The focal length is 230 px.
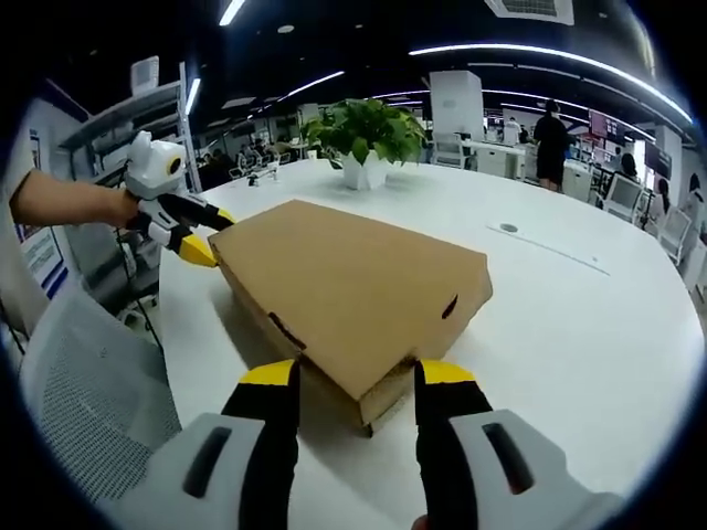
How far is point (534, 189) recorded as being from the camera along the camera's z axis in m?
0.677

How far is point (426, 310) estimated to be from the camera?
0.405 feet

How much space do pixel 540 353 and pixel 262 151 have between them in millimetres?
6538

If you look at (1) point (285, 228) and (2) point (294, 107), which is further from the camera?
(2) point (294, 107)

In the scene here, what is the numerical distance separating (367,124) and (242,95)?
6.066 metres

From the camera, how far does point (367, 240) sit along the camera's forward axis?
0.654 ft

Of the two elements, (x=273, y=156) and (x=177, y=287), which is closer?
(x=177, y=287)

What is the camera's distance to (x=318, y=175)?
1.035 meters

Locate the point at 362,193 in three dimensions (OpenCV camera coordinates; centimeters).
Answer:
(2.5, -20.0, 67.3)

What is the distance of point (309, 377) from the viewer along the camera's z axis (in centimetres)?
11.8

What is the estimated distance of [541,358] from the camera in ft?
0.536

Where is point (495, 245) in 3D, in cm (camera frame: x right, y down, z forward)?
(24.8, -2.7, 35.5)

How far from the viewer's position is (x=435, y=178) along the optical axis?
0.802 m

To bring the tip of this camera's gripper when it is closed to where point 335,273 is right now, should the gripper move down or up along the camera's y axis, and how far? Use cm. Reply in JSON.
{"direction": "up", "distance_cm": 4.7}

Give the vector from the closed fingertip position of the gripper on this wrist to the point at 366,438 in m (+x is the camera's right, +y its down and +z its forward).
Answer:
(-0.002, 0.080, 0.011)

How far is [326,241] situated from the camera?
20.6 centimetres

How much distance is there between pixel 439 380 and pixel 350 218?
0.190m

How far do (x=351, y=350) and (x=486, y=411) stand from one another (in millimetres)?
69

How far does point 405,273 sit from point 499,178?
0.943 metres

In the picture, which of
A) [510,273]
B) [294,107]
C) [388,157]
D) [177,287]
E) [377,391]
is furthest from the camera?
[294,107]

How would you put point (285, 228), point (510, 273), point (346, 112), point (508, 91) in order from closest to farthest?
1. point (285, 228)
2. point (510, 273)
3. point (346, 112)
4. point (508, 91)

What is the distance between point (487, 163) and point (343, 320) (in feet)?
10.463

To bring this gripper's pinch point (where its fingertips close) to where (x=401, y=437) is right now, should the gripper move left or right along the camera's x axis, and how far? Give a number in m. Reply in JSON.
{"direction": "right", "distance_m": 0.024}

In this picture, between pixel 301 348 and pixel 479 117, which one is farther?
pixel 479 117

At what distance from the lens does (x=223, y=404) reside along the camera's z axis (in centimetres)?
16.3

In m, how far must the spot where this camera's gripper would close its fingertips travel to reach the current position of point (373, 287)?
0.042

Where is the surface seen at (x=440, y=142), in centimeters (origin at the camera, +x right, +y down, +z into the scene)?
(124.4, -171.3, 290.5)
